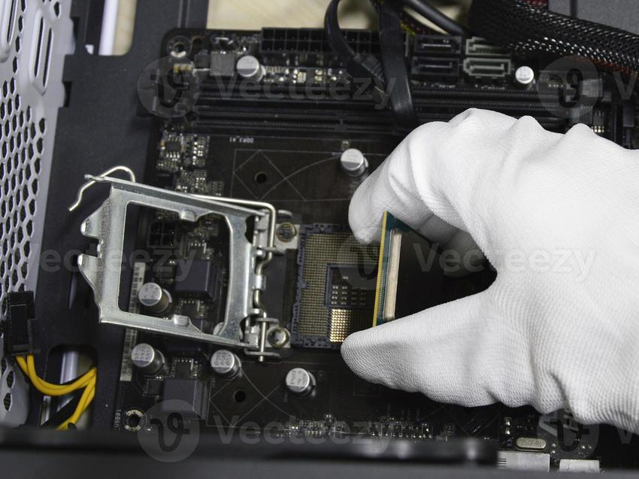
Tell me the distance between the camera and the motherboard. Use millimetres. Leave out the unit. -> 469
How much distance separates the camera from the yellow and black wire pair at pixel (x=63, y=388) in millimetres? Leave out the unit. -> 464
Depth estimate for the spot at pixel (x=198, y=308), please. Use millimetres. Leave out the unit. -> 462
How far away does the cable bundle at pixel (x=587, y=45) sit from the point where this was shot in millimetres? Leave out the unit. -> 461
In this picture, how far from the camera is the spot at pixel (x=213, y=107) in millimetres? Leave out the unit. -> 483
distance camera the spot at pixel (x=395, y=180)
Use millimetres. Leave out the unit. -> 438
How far does the camera sit from the spot at pixel (x=530, y=88) in millimetres? Leave out the unit. -> 473
